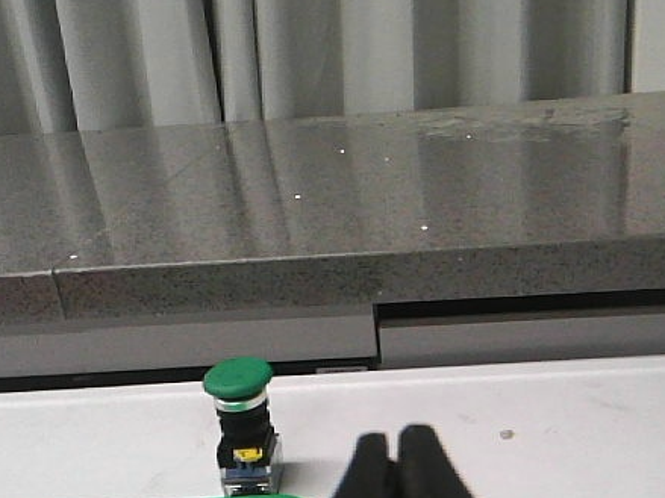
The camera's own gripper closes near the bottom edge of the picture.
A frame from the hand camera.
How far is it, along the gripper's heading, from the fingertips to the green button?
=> 0.267 m more.
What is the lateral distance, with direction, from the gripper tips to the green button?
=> Should be 0.090 m to the left.
